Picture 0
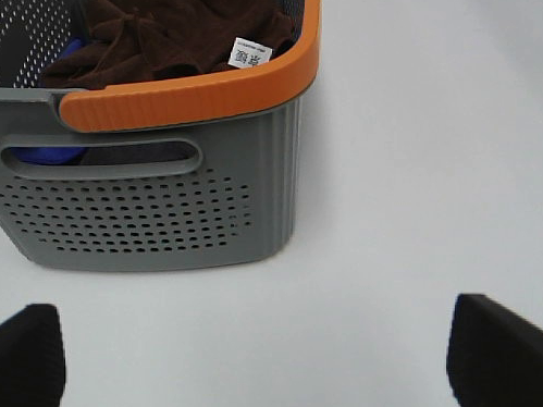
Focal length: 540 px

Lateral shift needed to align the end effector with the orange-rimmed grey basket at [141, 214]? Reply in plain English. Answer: Just about 7.5cm left.
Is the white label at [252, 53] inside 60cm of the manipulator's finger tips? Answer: Yes.
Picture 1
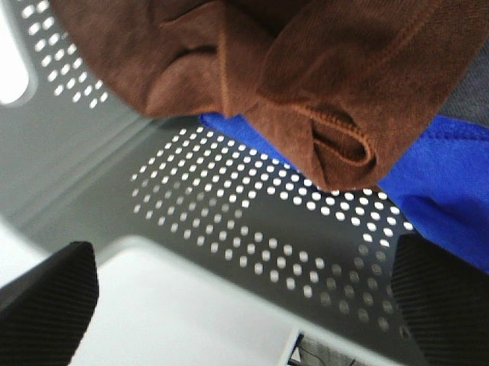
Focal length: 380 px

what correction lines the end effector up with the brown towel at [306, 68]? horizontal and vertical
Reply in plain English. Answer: Slide 3.0cm right and 5.3cm up.
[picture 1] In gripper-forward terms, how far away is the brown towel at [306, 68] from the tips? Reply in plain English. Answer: 7.9cm or so.
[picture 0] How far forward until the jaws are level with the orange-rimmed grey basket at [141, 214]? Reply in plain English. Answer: 24.5cm more.
